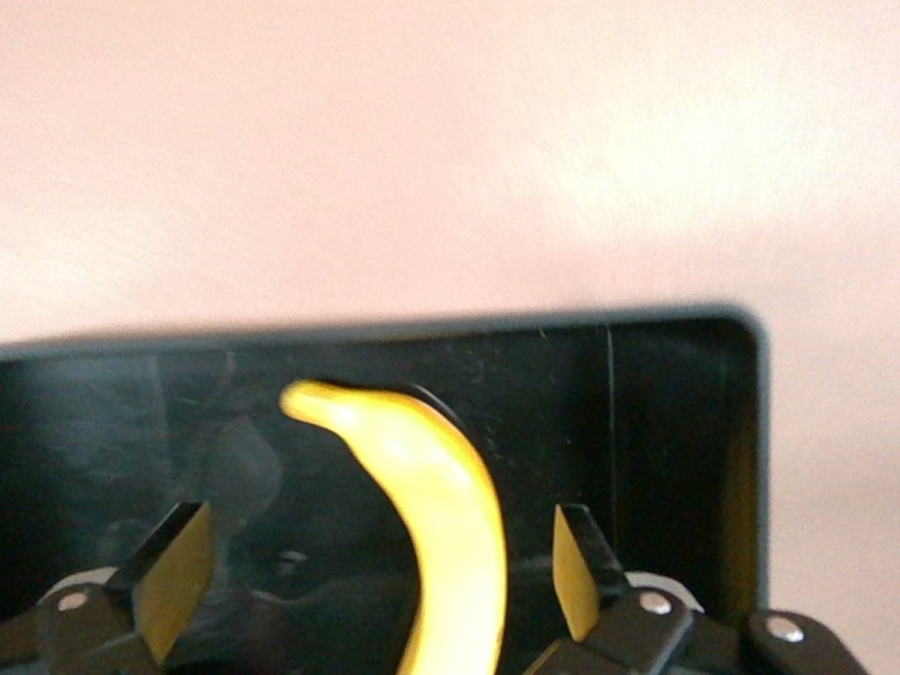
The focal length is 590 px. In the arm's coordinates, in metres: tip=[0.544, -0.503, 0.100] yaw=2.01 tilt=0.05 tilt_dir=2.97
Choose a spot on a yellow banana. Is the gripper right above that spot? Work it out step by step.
Yellow banana: pixel (410, 448)
Going straight down, the gripper lands at: (390, 465)
Offset right in the picture ≈ 0.007 m
Offset up in the picture ≈ 0.006 m
Picture right, in the arm's axes = (cos(yaw), sin(yaw)) = (cos(2.01), sin(2.01)) = (-0.425, 0.905)
Picture up, in the arm's axes = (-sin(yaw), cos(yaw)) = (-0.905, -0.425)
Move = offset right × picture right + offset up × picture up = 0.007 × (-0.425, 0.905) + 0.006 × (-0.905, -0.425) = (-0.008, 0.004) m
Target = tip + move = (0.544, -0.503) + (-0.008, 0.004) = (0.536, -0.499) m
Distance to move = √((-0.008)² + 0.004²) = 0.009 m
Lined up (within 0.02 m)? 0.009 < 0.02, so yes
